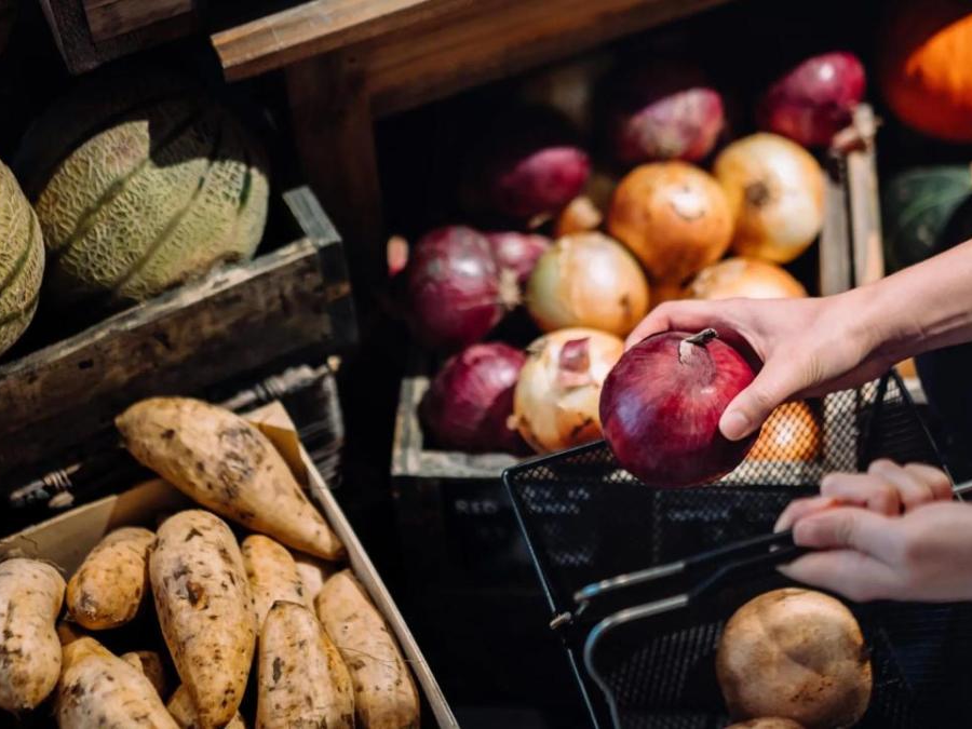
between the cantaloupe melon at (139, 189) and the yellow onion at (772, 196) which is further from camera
yellow onion
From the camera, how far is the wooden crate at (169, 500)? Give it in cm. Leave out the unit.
99.2
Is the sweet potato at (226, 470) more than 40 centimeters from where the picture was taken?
yes
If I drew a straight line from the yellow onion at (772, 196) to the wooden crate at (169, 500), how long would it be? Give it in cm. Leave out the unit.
47.8
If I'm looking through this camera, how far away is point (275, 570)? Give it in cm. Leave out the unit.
94.2
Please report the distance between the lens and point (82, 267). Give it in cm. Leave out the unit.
94.9
